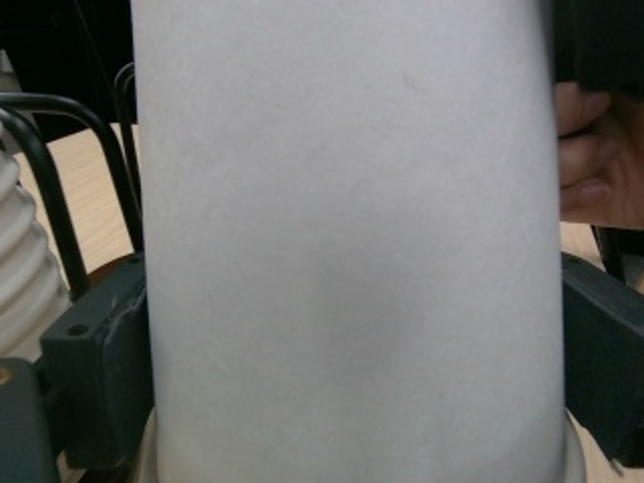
Prompt: Depth of the point at <343, 242> from the viewer, in mm?
Response: 57 mm

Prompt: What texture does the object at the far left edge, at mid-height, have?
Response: It has rounded ridges running across it.

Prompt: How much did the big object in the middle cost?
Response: I can't tell its price from the photo.

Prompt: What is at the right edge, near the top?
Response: Part of a person's hand.

